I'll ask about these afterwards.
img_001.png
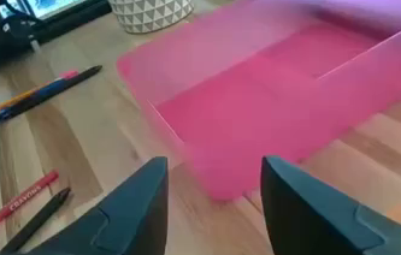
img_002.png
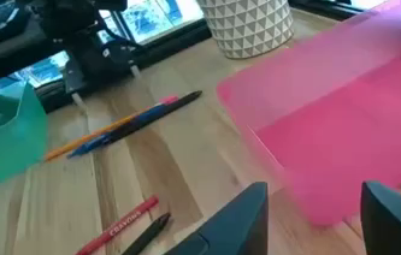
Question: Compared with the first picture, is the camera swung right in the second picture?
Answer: no

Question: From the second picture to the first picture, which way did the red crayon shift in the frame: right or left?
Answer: left

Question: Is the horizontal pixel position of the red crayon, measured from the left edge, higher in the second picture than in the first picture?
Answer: yes

